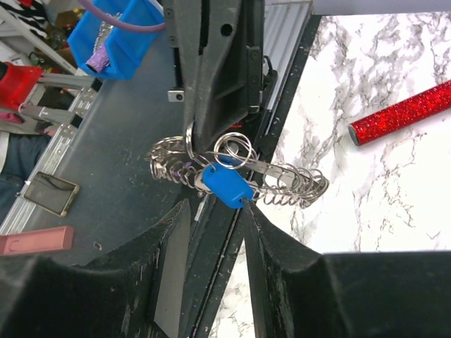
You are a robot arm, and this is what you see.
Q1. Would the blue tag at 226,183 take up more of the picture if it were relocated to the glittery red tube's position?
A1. no

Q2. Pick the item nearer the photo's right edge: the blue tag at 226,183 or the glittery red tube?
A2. the glittery red tube

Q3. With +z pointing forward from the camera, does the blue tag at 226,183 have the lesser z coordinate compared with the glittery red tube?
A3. yes

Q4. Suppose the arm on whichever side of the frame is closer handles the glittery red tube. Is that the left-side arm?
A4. no

